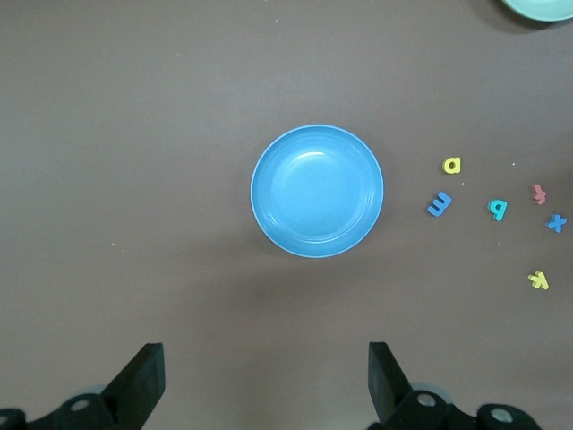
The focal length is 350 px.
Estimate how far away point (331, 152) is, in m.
0.519
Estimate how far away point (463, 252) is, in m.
0.563
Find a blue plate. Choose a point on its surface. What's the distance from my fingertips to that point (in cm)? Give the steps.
Where the fingertips would meet: pixel (267, 350), depth ≈ 16.4 cm
Blue plate: pixel (317, 184), depth ≈ 52.8 cm
Forward = object depth - fingertip depth = 52.8 - 16.4 = 36.4 cm
Right of the fingertips ≈ 5.3 cm
Down from the fingertips ≈ -11.5 cm
Straight-line distance = √(forward² + right² + down²) = √(36.4² + 5.3² + (-11.5)²) = 38.5 cm
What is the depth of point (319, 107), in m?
0.513
